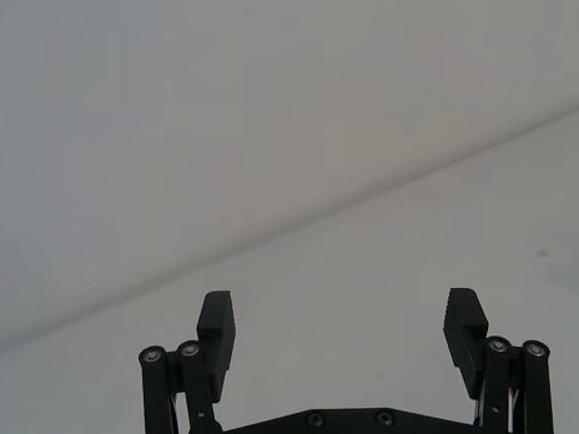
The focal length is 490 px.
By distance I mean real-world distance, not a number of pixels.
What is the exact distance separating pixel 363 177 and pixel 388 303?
0.147 metres

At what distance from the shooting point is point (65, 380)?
0.982 ft

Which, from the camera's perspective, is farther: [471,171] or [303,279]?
[471,171]

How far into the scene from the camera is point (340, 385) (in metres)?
0.263

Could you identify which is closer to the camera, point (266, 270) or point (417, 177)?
point (266, 270)

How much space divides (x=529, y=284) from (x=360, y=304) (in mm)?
112

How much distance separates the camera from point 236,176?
372 mm

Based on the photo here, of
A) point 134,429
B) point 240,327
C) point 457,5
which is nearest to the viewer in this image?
point 134,429

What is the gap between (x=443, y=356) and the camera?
0.887 feet

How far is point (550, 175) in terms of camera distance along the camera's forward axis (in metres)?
0.421

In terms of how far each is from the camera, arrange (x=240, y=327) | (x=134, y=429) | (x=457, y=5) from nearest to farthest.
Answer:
(x=134, y=429)
(x=240, y=327)
(x=457, y=5)

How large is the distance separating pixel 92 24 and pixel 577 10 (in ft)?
1.423

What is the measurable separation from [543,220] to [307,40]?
223 mm

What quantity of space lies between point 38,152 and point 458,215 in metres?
0.303

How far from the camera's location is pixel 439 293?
0.316 m

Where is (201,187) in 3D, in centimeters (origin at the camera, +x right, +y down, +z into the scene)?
(-6.3, -2.1, 36.3)

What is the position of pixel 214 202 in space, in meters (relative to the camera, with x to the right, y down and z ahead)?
(-0.056, -0.010, 0.372)

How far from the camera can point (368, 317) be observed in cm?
30.6

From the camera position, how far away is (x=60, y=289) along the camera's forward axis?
34.1 centimetres

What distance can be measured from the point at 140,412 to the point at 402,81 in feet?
1.032

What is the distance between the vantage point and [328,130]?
39.4 centimetres

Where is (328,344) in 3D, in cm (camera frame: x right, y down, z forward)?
(2.4, 7.7, 29.1)
